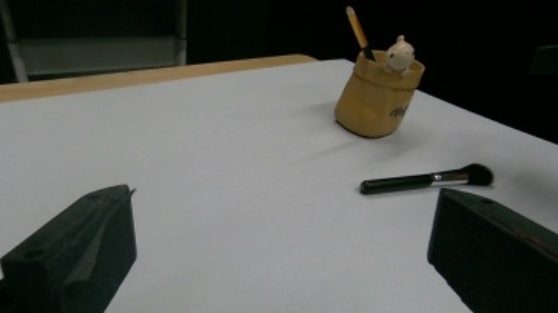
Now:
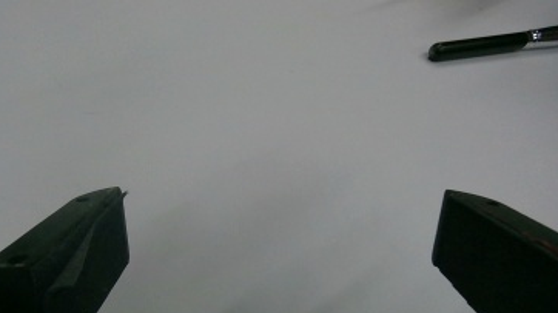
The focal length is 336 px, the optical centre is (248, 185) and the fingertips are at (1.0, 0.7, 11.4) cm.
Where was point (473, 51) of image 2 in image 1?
[394, 187]
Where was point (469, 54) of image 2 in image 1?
[391, 189]
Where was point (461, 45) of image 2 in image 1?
[384, 183]
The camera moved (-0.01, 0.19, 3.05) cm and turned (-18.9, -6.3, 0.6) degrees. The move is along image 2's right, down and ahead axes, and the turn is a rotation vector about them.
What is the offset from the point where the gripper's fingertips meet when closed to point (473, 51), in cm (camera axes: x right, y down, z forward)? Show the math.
Same point in image 1: (394, 187)
Lens distortion: small, but the shift is too small to rely on once the turn is undone
Estimated depth ≈ 23.5 cm
Right of the camera ≈ 15.9 cm
Down from the camera ≈ -9.5 cm
Offset = (right, down, depth) - fingertips = (15.9, -9.5, 23.5) - (1.0, 0.7, 11.4) = (14.9, -10.2, 12.1) cm
Between the fingers? no
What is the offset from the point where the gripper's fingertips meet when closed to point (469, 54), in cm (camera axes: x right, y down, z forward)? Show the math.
Same point in image 1: (391, 189)
Lens distortion: small, but the shift is too small to rely on once the turn is undone
Estimated depth ≈ 23.6 cm
Right of the camera ≈ 15.7 cm
Down from the camera ≈ -9.3 cm
Offset = (right, down, depth) - fingertips = (15.7, -9.3, 23.6) - (1.0, 0.7, 11.4) = (14.7, -10.0, 12.2) cm
Between the fingers? no
